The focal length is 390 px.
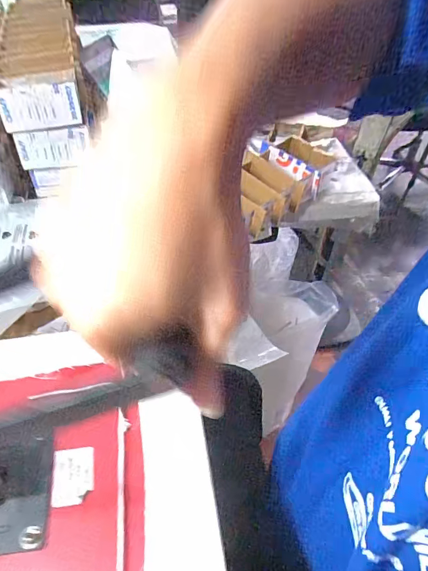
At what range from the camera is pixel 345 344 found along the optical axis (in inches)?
75.32

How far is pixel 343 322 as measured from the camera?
77.12 inches

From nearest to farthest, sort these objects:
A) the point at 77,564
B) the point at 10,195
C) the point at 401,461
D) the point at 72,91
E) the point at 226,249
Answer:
the point at 226,249 < the point at 401,461 < the point at 77,564 < the point at 72,91 < the point at 10,195

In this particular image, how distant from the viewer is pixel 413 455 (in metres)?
0.223

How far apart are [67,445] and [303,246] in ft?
4.761

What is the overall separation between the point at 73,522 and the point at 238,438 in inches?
10.70

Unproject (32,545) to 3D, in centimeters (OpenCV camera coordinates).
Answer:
(-17.7, 25.3, 32.1)

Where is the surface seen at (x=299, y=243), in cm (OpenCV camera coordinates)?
(33.7, -14.4, 170.4)

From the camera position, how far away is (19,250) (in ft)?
2.665

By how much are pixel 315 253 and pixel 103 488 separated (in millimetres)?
1480

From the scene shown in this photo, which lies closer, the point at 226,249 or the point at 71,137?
the point at 226,249

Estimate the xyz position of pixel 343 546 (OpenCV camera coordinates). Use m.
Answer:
(0.115, 0.232, 0.319)

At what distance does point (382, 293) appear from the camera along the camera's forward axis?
2.153 meters

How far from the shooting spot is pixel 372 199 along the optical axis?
1.222 m

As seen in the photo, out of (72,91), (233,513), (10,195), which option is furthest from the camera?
(10,195)

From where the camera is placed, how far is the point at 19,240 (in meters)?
0.834

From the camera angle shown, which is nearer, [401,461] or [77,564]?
[401,461]

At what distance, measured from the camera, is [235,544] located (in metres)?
0.467

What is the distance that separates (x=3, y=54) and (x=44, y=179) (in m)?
0.262

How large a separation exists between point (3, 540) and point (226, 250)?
0.373 metres

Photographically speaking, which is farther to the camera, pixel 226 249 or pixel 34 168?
pixel 34 168

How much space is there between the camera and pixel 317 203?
1.170 meters

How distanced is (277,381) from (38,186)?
0.839 metres
